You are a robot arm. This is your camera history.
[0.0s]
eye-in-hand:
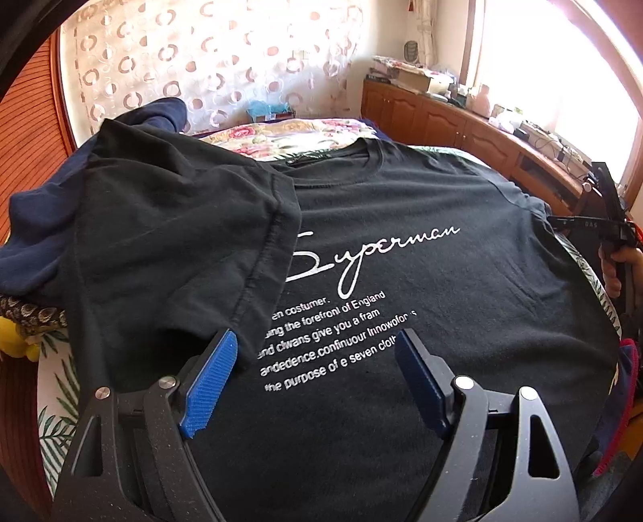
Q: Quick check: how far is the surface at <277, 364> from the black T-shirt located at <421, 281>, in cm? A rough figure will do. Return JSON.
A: {"estimate_cm": 12}
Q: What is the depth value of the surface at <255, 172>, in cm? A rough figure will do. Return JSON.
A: {"estimate_cm": 22}
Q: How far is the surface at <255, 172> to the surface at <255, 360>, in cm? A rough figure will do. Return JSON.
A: {"estimate_cm": 17}
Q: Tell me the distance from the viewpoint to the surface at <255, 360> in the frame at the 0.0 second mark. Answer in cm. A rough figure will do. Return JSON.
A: {"estimate_cm": 13}
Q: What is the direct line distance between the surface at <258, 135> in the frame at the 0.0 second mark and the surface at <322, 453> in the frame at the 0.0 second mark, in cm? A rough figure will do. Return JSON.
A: {"estimate_cm": 122}
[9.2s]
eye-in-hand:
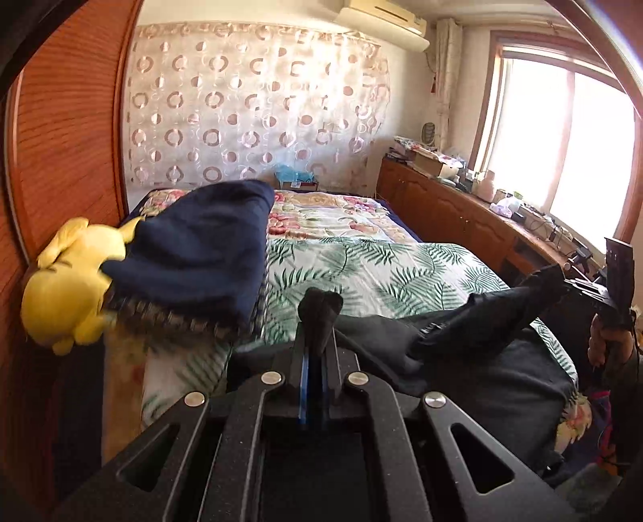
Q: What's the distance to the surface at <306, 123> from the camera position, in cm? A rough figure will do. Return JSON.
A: {"estimate_cm": 178}
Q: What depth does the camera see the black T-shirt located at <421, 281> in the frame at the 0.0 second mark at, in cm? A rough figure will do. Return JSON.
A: {"estimate_cm": 17}
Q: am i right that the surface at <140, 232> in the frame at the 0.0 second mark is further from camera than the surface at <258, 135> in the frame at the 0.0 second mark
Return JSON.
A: {"estimate": false}
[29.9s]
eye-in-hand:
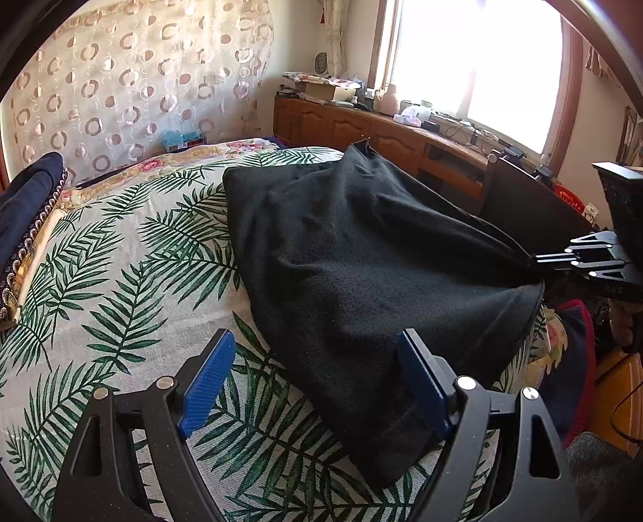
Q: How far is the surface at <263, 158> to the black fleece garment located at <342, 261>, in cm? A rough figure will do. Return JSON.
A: {"estimate_cm": 28}
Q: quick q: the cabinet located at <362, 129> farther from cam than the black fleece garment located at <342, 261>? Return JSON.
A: {"estimate": true}
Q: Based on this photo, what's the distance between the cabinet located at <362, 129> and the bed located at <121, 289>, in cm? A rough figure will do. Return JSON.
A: {"estimate_cm": 153}
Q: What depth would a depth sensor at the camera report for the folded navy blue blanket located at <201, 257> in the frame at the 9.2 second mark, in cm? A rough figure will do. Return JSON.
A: {"estimate_cm": 25}
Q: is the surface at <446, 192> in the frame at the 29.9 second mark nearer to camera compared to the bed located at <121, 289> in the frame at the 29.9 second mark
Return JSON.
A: {"estimate": false}
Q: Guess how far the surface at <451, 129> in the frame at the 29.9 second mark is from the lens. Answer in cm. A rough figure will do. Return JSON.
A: {"estimate_cm": 120}
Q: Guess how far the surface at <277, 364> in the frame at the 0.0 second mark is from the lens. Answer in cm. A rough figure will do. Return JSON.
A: {"estimate_cm": 13}
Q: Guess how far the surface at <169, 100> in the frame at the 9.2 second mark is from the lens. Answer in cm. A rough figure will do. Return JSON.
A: {"estimate_cm": 130}
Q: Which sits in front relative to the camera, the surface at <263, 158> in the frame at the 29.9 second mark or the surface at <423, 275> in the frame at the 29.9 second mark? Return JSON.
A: {"estimate": "surface at <423, 275> in the frame at the 29.9 second mark"}
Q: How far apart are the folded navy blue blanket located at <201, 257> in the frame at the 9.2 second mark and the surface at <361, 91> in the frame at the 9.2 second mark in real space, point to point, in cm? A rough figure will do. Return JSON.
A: {"estimate_cm": 215}
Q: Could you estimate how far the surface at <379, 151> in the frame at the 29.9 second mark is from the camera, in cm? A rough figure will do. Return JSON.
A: {"estimate_cm": 131}
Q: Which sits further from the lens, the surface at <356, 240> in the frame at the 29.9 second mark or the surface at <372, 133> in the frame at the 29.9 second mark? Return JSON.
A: {"estimate": "surface at <372, 133> in the frame at the 29.9 second mark"}
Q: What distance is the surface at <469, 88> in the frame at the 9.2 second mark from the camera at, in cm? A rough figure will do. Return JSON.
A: {"estimate_cm": 141}
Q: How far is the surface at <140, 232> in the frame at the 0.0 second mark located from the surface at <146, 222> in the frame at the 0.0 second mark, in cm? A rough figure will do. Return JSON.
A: {"estimate_cm": 1}
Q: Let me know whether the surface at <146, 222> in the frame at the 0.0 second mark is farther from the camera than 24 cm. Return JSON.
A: {"estimate": false}
